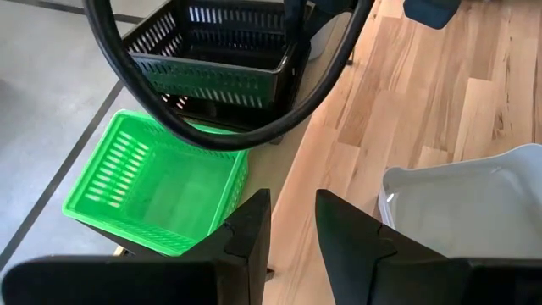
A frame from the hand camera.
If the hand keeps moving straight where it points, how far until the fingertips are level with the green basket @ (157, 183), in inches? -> 7.4 inches along the approach axis.
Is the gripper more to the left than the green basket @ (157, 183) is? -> no
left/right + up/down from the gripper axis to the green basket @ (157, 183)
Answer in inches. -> Move 5.7 inches to the left and 3.3 inches down.
